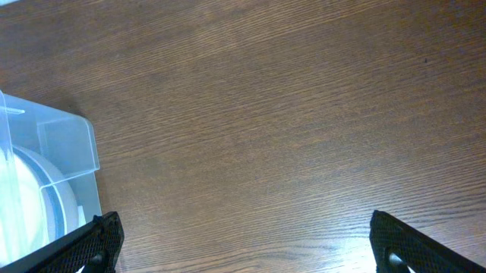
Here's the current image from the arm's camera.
- How long is a straight line from the fingertips to the container at (49, 162)? A rough figure will do.
- 31 centimeters
